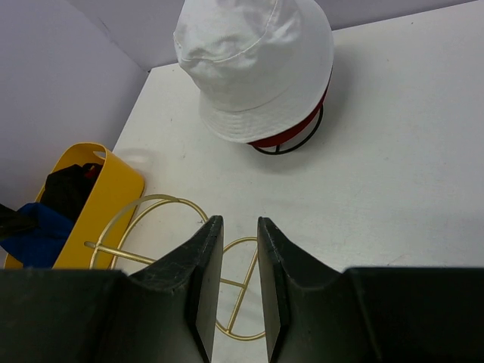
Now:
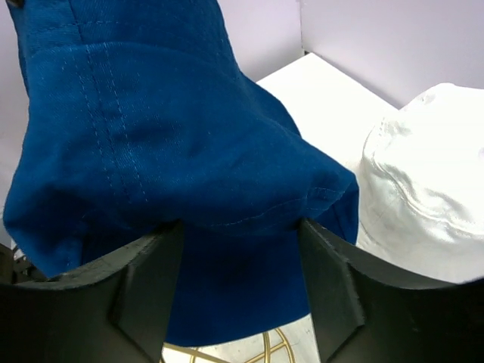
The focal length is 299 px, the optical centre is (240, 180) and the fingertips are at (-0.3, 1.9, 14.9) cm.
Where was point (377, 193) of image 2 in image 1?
[202, 77]
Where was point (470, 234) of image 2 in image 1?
[255, 46]
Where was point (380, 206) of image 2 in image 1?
[212, 84]
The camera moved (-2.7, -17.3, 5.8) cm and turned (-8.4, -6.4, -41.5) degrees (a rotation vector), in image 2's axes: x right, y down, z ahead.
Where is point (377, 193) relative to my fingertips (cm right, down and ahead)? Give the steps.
Same point in image 1: (202, 77)
Lens distortion: small
Corrected for the turn = (202, 77) rotated by (8.4, 6.4, 41.5) degrees = (331, 41)
Parallax in y = 41 - 193 = -152 px
Pixels from centre = 41 - 180 = -139 px
Depth = (focal length * move down - pixels from centre * move ahead) / parallax = (299 * (-17.3) - (-139) * 5.8) / (-152) = (-5172.7 - (-806.2)) / (-152) = -4366.5 / (-152) = 28.7 cm
Right of the camera ~ 13.3 cm
Down from the camera ~ 1.2 cm
Offset = (right, down, depth) - fingertips = (13.3, 1.2, 28.7) - (-0.3, 1.9, 14.9) = (13.6, -0.7, 13.8) cm
Is that point where the fingertips would close? no
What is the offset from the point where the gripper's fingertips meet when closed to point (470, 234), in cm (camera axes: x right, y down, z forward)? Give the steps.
Same point in image 1: (255, 46)
Lens distortion: small
Corrected for the turn = (255, 46) rotated by (8.4, 6.4, 41.5) degrees = (399, 50)
Parallax in y = 50 - 234 = -184 px
Pixels from centre = 50 - 180 = -130 px
Depth = (focal length * move down - pixels from centre * move ahead) / parallax = (299 * (-17.3) - (-130) * 5.8) / (-184) = (-5172.7 - (-754)) / (-184) = -4418.7 / (-184) = 24.0 cm
Right of the camera ~ 18.8 cm
Down from the camera ~ 4.4 cm
Offset = (right, down, depth) - fingertips = (18.8, 4.4, 24.0) - (-0.3, 1.9, 14.9) = (19.1, 2.5, 9.1) cm
Is that point where the fingertips would close? no
